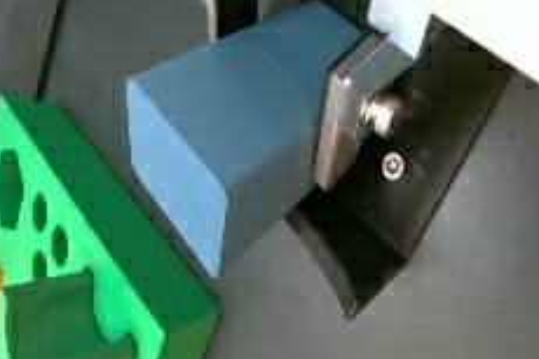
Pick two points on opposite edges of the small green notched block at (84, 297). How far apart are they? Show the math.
True span ≈ 12.0 cm
Endpoints: (2, 289), (218, 312)
Apparent span = √((218 - 2)² + (312 - 289)²) = 217 px
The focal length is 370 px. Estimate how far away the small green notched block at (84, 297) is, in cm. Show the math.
Distance = focal length · true span / apparent span = 370 · 12.0 / 217 = 20.5 cm
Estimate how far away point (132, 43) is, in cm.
28.5
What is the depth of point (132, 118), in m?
0.128
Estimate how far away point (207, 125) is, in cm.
11.7
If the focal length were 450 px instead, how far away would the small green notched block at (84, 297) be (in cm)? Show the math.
Distance = focal length · true span / apparent span = 450 · 12.0 / 217 = 24.9 cm
